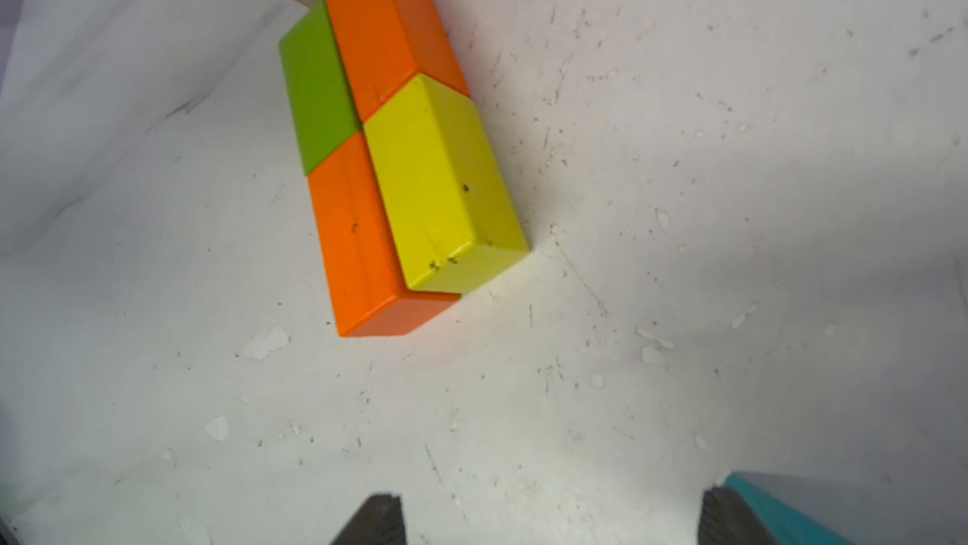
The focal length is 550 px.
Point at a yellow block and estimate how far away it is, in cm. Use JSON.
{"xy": [454, 226], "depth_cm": 16.0}
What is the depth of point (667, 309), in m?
0.155
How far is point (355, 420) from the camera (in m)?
0.210
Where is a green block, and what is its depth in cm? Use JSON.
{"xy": [324, 114], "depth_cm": 20.1}
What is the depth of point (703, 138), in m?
0.157
